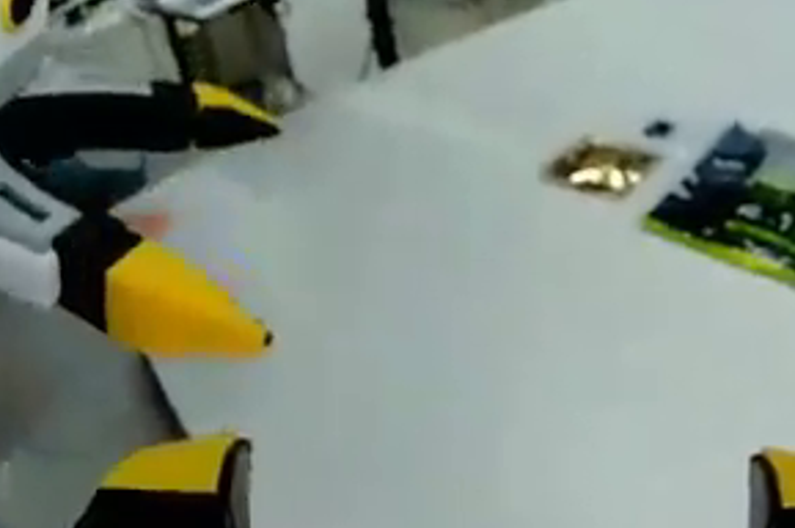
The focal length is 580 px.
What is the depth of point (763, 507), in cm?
8.3
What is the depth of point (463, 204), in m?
0.378
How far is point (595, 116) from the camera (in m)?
0.460
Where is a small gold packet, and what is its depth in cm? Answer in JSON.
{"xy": [598, 166], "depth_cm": 39.4}
